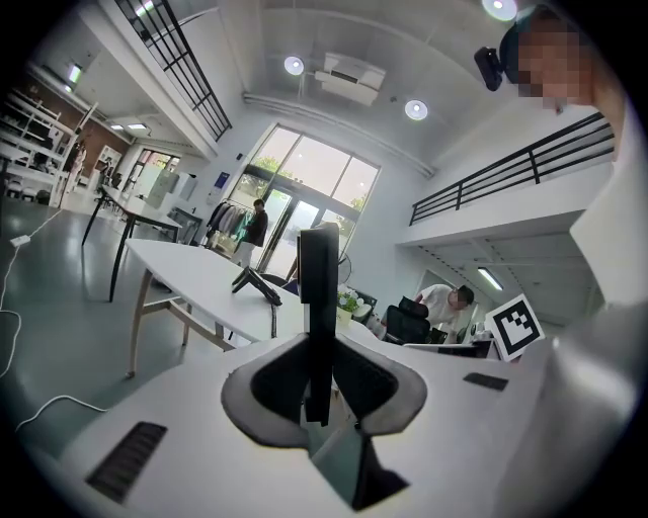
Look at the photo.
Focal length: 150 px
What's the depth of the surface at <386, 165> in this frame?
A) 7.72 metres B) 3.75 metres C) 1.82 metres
B
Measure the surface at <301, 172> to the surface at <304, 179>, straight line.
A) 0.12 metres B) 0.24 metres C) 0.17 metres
B
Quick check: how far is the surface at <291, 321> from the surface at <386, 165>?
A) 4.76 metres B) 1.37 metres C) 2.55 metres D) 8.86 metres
A
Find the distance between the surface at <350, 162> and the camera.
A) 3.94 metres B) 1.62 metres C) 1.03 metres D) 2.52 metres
A
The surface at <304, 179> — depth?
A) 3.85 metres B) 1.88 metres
A
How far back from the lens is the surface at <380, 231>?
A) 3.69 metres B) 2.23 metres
A
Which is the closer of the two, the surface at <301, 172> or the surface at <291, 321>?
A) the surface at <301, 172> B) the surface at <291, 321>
B
